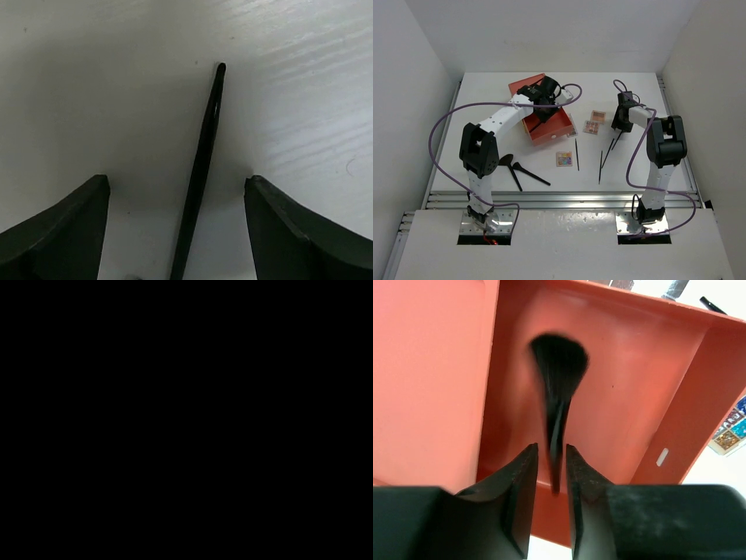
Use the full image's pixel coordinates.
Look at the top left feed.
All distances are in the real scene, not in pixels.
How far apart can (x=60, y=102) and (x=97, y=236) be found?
50 mm

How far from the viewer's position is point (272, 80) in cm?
13.7

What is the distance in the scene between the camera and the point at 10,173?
14.9 centimetres

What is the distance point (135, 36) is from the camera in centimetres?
13.0

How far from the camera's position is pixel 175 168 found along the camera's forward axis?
0.492 feet

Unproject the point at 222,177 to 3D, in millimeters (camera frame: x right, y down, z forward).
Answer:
(14, 14, 152)

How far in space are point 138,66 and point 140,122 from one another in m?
0.021

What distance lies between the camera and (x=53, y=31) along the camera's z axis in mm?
129

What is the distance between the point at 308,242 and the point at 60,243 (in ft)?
0.182

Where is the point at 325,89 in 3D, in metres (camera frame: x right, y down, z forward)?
(0.051, -0.018, 0.139)

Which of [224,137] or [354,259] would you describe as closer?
[354,259]

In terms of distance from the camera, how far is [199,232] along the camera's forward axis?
16.1 centimetres

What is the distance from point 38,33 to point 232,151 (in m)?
0.082

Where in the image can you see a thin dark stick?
(195, 181)

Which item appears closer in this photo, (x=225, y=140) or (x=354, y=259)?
(x=354, y=259)

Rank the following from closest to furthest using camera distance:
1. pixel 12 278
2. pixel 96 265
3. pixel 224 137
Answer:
pixel 12 278 → pixel 96 265 → pixel 224 137

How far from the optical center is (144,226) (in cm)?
16.0

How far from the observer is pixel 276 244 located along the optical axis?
0.336 ft
